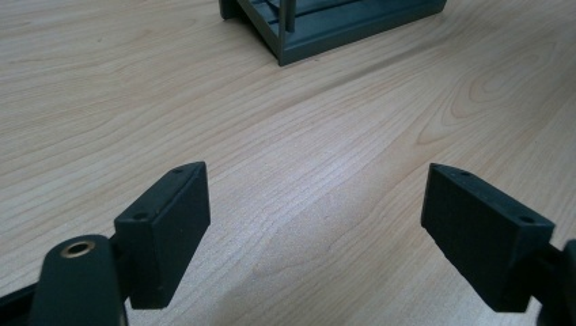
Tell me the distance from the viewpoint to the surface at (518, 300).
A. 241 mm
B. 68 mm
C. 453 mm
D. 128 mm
B
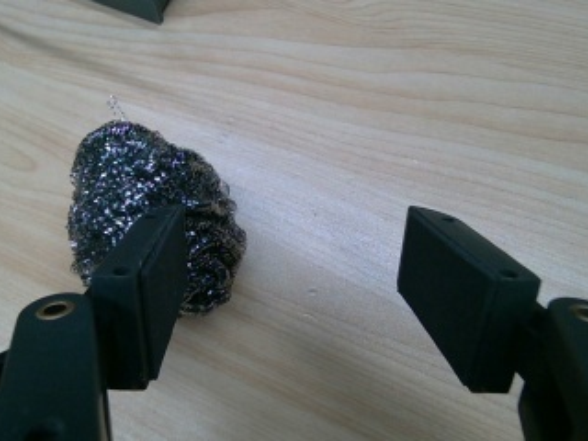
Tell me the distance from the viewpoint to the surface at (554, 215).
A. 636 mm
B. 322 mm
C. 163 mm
C
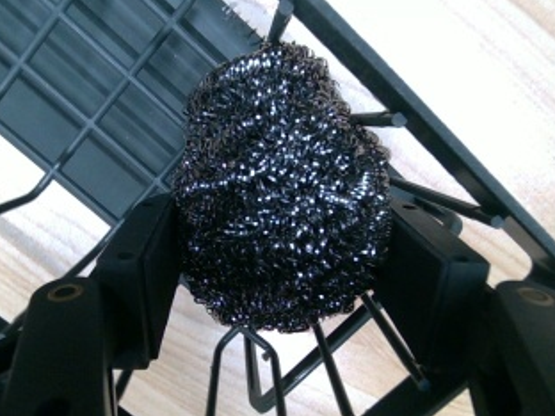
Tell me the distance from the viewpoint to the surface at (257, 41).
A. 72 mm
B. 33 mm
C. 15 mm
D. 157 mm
D
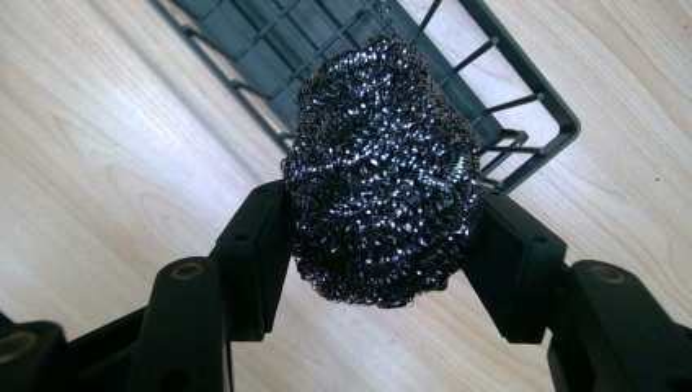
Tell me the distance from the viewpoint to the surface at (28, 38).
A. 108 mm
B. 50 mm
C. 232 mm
C
